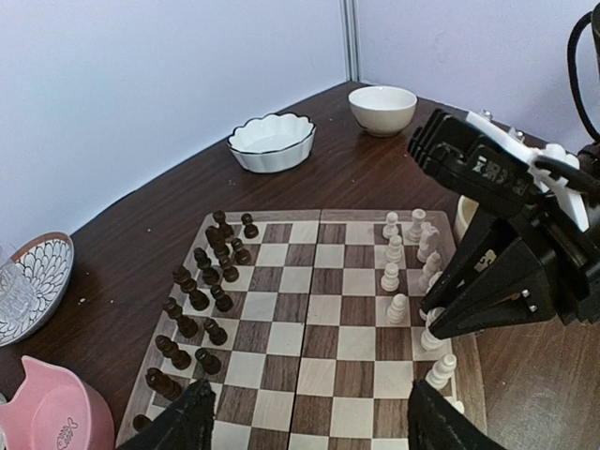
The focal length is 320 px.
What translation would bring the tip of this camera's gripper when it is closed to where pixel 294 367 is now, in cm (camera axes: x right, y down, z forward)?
(-1.2, 5.1, 13.7)

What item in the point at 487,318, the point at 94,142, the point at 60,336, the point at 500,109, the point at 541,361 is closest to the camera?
the point at 487,318

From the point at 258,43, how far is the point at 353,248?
1.653 ft

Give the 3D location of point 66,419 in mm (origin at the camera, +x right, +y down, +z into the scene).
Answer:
(-241, 184, 212)

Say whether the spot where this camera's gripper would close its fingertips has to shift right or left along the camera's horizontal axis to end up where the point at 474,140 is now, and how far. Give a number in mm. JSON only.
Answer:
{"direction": "right", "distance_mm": 60}

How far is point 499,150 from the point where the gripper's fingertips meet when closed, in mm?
109

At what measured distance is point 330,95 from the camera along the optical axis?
2.262ft

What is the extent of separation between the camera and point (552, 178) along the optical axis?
9.7 cm

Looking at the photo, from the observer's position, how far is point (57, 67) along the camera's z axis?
1.087 ft

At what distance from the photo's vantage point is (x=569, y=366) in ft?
0.68

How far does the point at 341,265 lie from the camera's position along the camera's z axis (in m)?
0.30

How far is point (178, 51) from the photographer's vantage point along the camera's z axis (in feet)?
1.52

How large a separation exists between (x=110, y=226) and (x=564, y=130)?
0.86 meters

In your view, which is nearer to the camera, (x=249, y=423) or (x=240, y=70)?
(x=249, y=423)

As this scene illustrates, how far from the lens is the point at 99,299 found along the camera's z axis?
33.1cm

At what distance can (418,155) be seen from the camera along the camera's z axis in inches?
4.58

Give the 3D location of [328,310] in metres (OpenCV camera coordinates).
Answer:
(0.017, 0.065, 0.265)

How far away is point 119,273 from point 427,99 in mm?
678

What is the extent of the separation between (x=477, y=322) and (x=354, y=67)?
2.601 ft

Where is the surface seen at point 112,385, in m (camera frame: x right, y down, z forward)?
(-0.197, 0.151, 0.249)

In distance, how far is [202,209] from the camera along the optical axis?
430 mm

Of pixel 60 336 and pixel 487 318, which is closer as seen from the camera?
pixel 487 318

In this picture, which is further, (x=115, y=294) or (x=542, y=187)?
(x=115, y=294)

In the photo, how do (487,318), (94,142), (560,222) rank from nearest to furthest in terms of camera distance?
(560,222) → (487,318) → (94,142)

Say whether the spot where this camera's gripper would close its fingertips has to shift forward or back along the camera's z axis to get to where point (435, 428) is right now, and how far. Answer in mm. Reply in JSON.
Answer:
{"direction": "back", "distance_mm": 24}

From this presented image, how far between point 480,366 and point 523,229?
0.13 m

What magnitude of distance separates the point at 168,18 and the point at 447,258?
56.3 centimetres
